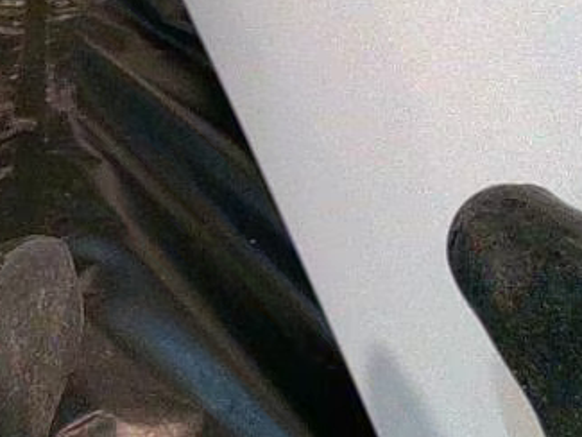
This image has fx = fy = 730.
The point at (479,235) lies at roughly 10.2 centimetres from the camera.
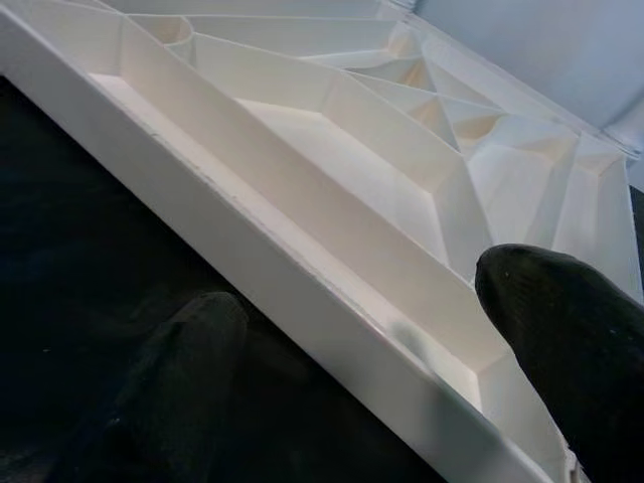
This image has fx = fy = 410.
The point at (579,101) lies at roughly 47.7 centimetres from the camera.
